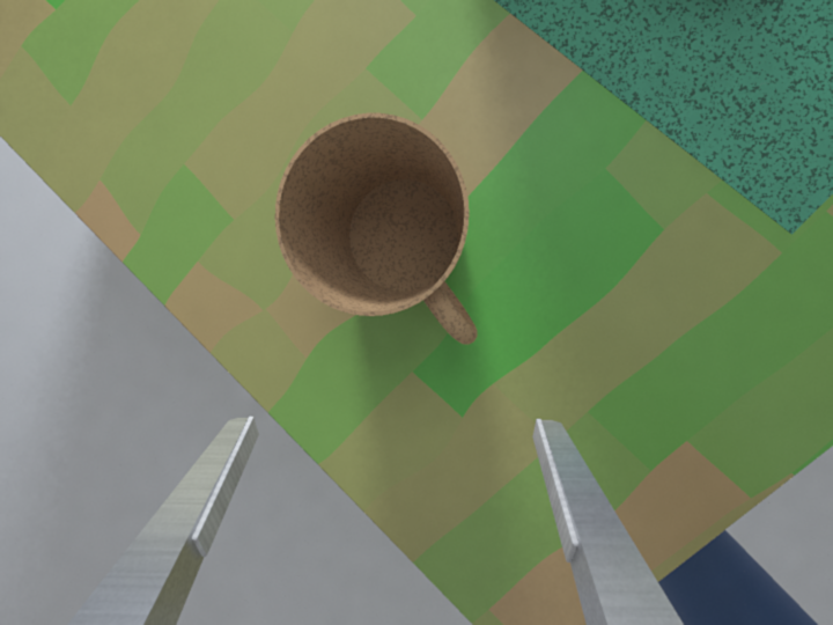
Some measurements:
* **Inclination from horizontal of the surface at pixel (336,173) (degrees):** 85 deg
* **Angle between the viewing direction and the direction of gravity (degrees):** 10 deg
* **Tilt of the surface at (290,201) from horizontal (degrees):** 86 deg
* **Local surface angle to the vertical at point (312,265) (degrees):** 5 deg
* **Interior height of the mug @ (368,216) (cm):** 7.9 cm
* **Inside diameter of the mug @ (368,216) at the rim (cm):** 8.2 cm
